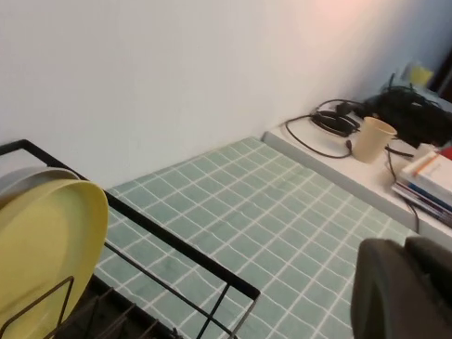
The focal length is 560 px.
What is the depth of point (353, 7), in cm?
115.3
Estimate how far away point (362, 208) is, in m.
1.018
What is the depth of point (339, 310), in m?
0.720
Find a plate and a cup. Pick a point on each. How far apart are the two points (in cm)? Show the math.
Plate: pixel (16, 270), depth ~ 42.7 cm
Cup: pixel (371, 137), depth ~ 115.1 cm
Difference in the image plane ~ 51.6 cm
Depth difference = 115.1 - 42.7 = 72.4 cm
Straight-line distance = sqrt(difference in the image plane**2 + depth difference**2) = sqrt(51.6**2 + 72.4**2) = 88.9 cm
